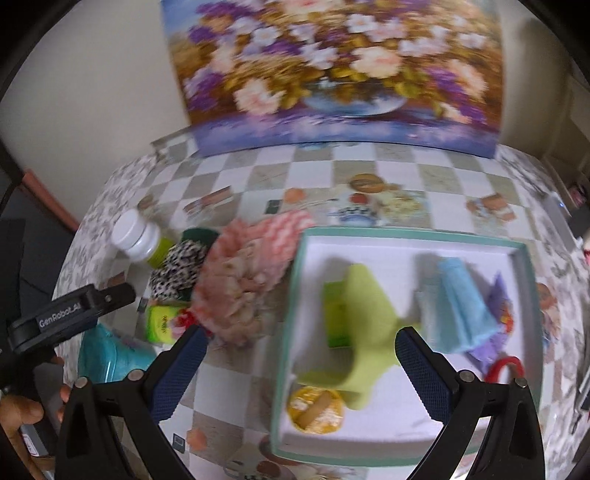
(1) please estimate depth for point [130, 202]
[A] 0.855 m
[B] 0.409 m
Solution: [B] 0.409 m
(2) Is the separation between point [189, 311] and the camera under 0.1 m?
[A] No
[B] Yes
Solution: [A] No
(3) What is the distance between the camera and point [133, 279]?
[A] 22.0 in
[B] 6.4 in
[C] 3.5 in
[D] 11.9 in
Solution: [D] 11.9 in
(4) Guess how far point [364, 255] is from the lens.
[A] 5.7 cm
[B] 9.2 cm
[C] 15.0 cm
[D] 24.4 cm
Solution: [D] 24.4 cm
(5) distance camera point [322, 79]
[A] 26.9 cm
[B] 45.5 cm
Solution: [A] 26.9 cm
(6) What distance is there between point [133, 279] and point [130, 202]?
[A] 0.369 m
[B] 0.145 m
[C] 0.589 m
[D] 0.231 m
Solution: [D] 0.231 m
